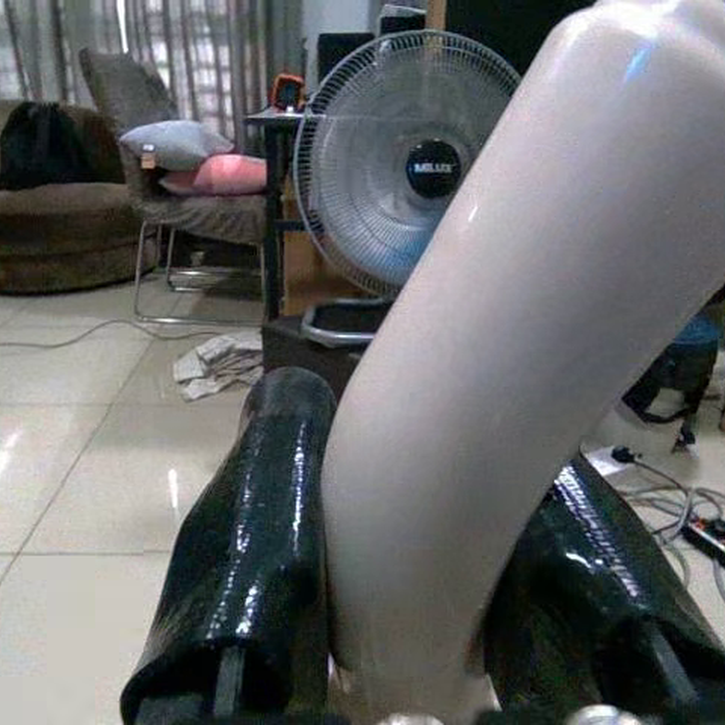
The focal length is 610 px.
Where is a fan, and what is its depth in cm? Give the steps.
Location: (405, 160)
Edge pixels: (323, 253), (448, 34)
Size in the image = √((448 − 323)² + (253 − 34)²) = 252 px
Real size ≈ 39.2 cm
Depth = focal length × real size / size in the image = 610 × 39.2 / 252 = 94.9 cm
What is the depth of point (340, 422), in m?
0.066
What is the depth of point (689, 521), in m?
1.052
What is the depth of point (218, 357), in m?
1.500
